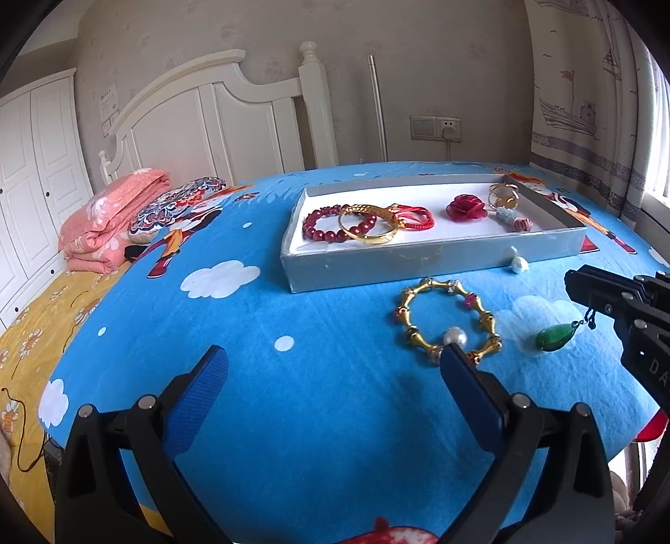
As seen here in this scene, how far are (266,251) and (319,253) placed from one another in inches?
4.04

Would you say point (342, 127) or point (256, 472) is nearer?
point (256, 472)

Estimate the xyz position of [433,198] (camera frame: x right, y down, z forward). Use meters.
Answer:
(0.125, -0.098, 0.299)

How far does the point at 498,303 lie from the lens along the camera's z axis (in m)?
0.154

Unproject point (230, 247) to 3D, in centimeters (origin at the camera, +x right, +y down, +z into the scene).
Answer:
(-11.8, -3.2, 27.8)

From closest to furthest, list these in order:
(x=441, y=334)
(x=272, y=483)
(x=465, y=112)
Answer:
(x=272, y=483), (x=441, y=334), (x=465, y=112)

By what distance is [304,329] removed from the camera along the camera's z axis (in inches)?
6.47

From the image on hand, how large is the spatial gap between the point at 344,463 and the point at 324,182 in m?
0.424

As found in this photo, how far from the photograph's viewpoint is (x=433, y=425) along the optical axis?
99mm

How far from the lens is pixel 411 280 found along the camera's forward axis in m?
0.187

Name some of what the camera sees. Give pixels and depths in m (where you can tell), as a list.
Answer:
- folded pink quilt [108, 218]
- gold bead bracelet [448, 320]
- green pendant [554, 337]
- grey tray [418, 259]: 0.177 m
- patterned pillow [175, 209]: 0.606 m
- blue cartoon cloth [293, 335]: 0.161 m

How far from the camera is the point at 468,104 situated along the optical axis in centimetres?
63.0

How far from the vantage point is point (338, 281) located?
0.188 m

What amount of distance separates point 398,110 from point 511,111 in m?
0.407

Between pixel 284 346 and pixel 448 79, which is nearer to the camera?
pixel 284 346

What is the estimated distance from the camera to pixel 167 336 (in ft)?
0.564

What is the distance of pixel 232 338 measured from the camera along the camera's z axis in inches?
6.45

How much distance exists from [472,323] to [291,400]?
117 mm
